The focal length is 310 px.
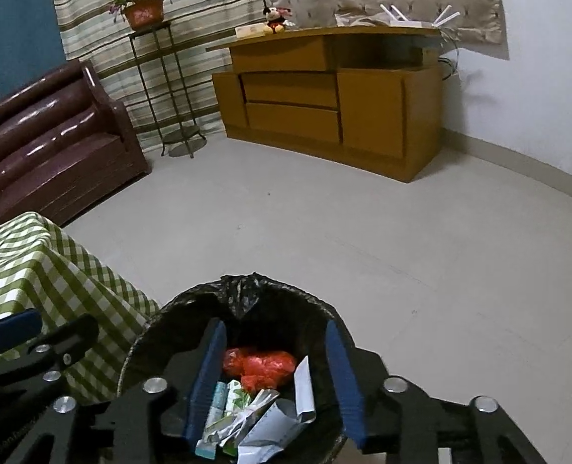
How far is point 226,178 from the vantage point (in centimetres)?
161.7

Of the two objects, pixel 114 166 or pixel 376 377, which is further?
pixel 114 166

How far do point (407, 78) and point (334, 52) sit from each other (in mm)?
355

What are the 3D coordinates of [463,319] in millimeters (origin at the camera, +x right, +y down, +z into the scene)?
(502, 237, 742)

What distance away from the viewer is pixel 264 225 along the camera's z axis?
1.23m

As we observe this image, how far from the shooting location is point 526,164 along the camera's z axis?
4.011ft

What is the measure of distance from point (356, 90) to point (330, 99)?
167mm

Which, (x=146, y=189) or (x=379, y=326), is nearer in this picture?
(x=379, y=326)

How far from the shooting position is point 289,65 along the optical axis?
52.67 inches

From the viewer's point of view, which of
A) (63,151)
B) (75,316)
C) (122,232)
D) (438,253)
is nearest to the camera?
(75,316)

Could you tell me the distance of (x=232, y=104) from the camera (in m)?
1.87

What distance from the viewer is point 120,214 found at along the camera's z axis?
154.8 centimetres

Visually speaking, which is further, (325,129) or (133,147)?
(133,147)

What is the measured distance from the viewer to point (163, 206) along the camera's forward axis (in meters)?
1.51

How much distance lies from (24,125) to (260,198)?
6.158ft

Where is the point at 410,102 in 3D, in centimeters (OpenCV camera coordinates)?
(50.0, -52.6, 109.7)

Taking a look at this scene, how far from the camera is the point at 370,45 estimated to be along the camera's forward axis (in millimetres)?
1294

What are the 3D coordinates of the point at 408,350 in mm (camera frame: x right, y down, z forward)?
(317, 299, 710)

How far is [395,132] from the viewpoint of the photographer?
1192 millimetres

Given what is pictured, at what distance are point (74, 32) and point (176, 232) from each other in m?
2.02

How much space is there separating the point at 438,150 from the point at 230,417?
1644mm

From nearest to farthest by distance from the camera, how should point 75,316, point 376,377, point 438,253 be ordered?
point 376,377, point 75,316, point 438,253

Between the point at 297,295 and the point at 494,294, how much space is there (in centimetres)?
80.3
